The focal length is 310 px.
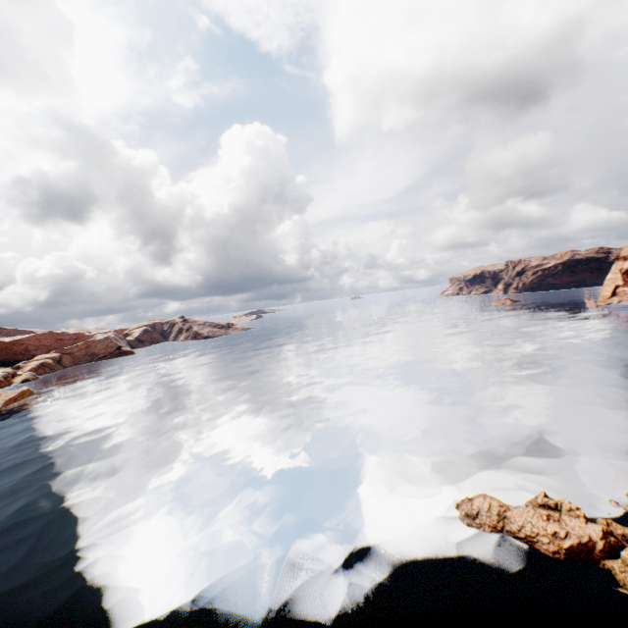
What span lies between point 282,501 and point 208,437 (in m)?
13.7

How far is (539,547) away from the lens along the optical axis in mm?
13305

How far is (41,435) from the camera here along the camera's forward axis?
36.8m

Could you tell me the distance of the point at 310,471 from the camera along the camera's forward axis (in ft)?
70.9

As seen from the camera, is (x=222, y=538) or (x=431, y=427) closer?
(x=222, y=538)

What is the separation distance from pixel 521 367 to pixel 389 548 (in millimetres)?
31826

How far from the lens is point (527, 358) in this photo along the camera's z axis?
40.9m

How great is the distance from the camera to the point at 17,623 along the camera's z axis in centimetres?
1324

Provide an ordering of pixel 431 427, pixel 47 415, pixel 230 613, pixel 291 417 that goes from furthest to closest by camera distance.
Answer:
pixel 47 415
pixel 291 417
pixel 431 427
pixel 230 613

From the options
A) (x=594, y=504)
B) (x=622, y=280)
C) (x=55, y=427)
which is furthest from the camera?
(x=622, y=280)

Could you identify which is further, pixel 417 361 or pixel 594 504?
pixel 417 361

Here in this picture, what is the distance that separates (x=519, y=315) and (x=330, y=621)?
83.3m

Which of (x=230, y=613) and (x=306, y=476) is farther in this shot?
(x=306, y=476)

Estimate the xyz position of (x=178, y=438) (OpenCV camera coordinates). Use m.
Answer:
(-13.23, 12.08, 30.56)

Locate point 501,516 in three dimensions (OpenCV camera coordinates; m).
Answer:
(8.86, 9.56, 14.81)

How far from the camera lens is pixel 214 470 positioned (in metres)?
23.5

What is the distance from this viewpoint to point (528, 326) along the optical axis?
204ft

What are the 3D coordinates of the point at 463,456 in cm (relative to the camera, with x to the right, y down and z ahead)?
(993, 947, 2083)

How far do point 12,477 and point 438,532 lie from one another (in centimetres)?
3425

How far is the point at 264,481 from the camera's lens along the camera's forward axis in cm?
2117

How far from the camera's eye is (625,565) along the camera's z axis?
1141 centimetres

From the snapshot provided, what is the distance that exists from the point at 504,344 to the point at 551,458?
34437 mm

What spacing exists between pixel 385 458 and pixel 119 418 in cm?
3411
